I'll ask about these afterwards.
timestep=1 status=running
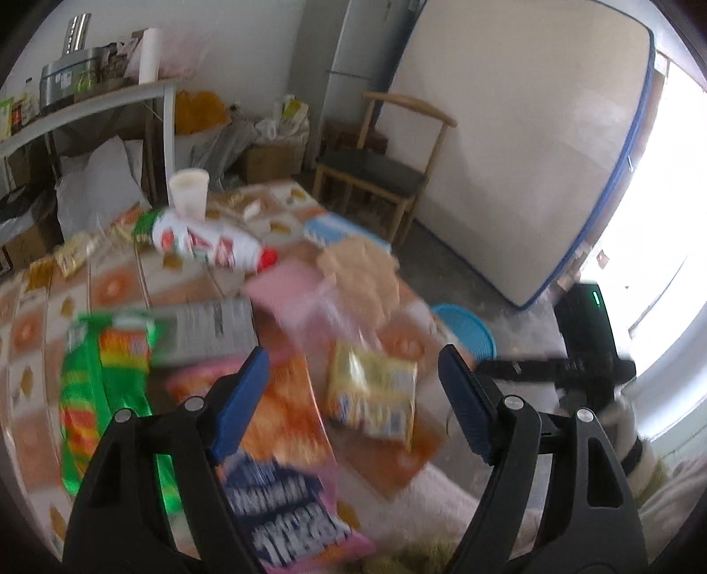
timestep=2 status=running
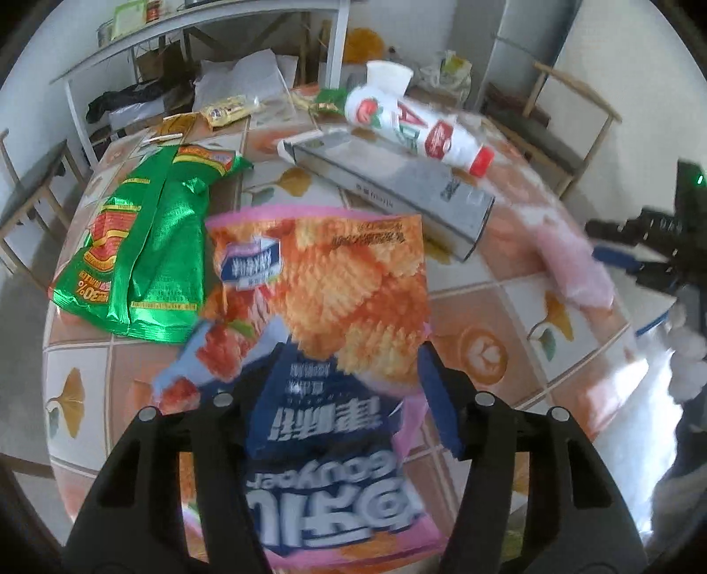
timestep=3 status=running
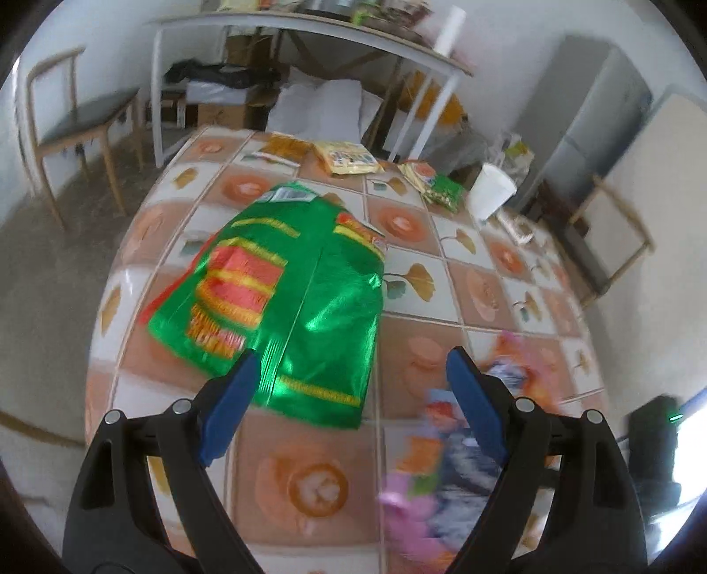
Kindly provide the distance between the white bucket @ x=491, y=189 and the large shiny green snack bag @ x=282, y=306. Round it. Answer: 38 cm
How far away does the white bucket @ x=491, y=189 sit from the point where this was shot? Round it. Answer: 38 cm
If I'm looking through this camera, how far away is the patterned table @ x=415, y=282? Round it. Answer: 28 cm
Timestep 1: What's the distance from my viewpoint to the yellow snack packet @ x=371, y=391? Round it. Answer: 25 cm
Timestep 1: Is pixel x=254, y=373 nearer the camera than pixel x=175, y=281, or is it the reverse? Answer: pixel x=254, y=373
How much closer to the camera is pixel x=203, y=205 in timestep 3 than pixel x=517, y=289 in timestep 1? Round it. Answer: 97 cm
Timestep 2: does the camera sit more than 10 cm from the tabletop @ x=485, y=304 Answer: yes
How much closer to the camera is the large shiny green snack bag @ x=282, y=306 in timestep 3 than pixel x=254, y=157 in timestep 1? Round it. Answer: 113 cm
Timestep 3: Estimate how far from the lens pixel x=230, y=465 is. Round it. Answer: 13 cm
